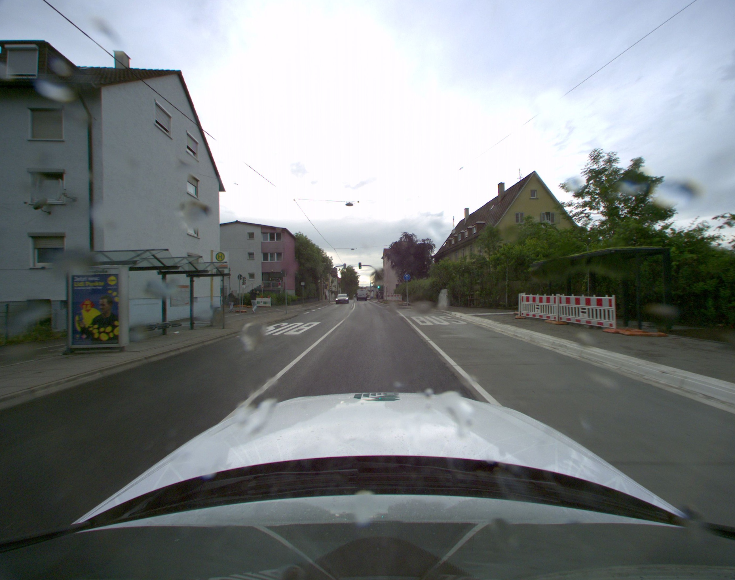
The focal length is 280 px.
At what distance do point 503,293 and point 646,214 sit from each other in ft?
25.8

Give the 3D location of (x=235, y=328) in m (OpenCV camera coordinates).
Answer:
(-5.56, 1.61, 11.13)

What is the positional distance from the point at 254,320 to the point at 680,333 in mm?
16227

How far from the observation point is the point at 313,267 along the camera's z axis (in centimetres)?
4614

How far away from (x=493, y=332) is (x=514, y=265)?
9092 mm

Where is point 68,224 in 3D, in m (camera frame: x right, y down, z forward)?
(-12.67, -2.64, 11.46)

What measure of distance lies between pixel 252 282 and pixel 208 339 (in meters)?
30.0

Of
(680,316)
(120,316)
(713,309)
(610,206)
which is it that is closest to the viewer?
(120,316)

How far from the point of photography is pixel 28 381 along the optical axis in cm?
449

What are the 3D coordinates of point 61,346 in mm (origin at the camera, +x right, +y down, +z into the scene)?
(-9432, 1732, 8334)

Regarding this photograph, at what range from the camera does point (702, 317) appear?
8815 mm

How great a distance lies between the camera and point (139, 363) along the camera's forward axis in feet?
19.7

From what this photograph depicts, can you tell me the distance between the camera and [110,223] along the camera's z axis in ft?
38.9

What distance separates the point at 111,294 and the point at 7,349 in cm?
483

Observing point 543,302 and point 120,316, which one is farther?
point 543,302

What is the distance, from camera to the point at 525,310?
12.1 m

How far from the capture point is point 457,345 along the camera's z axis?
7499 millimetres

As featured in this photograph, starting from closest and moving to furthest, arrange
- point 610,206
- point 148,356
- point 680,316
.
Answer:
point 148,356
point 680,316
point 610,206

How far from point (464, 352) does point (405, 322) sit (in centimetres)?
648

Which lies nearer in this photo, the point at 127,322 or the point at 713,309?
the point at 127,322

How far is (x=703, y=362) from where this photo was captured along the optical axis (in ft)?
15.6

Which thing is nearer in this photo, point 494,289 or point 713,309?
point 713,309

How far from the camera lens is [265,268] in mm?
36755
